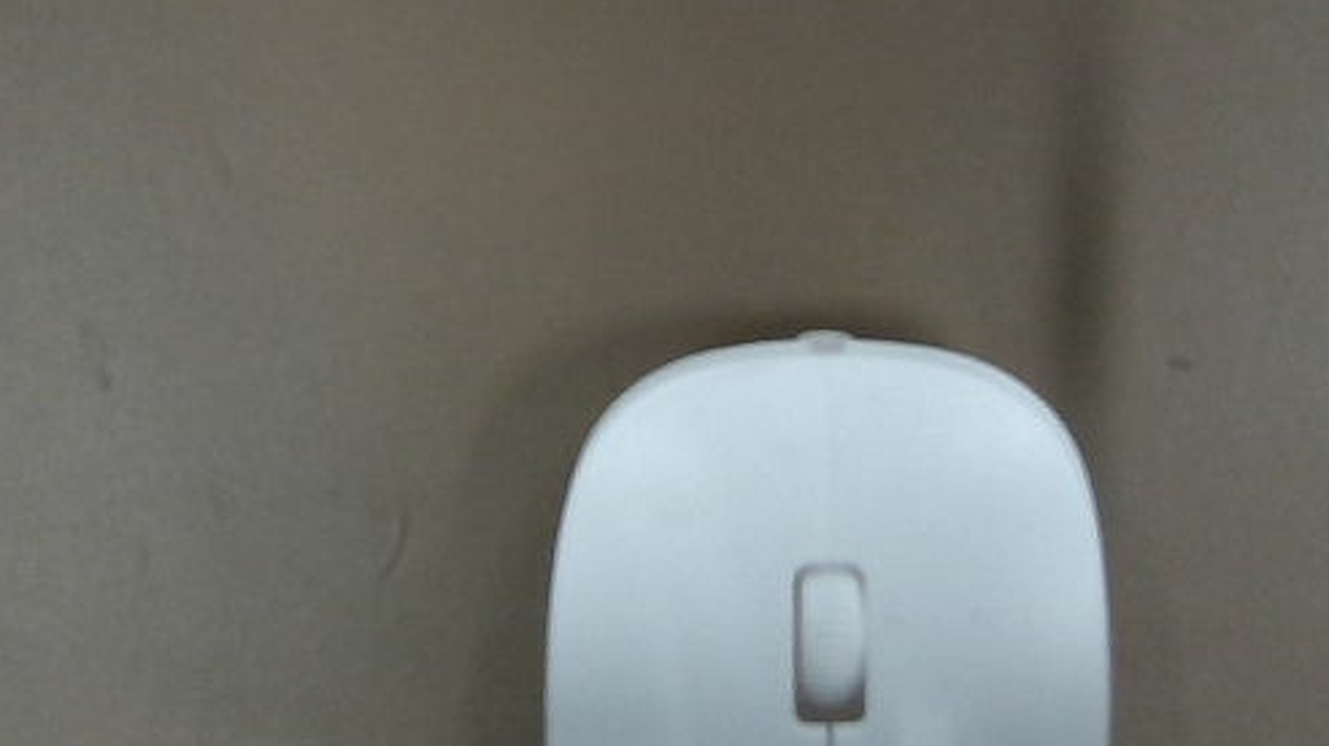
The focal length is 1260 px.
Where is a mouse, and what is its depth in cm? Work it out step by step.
Pixel: (827, 595)
Endpoints: (546, 671), (1108, 671)
Span in the image = 1108 − 546 = 562 px
Physical span ≈ 5.8 cm
Distance = focal length × physical span ÷ span in the image = 1260 × 5.8 ÷ 562 = 13.0 cm
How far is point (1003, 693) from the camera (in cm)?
13.0
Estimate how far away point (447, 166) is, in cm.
13.4
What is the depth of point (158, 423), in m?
0.143
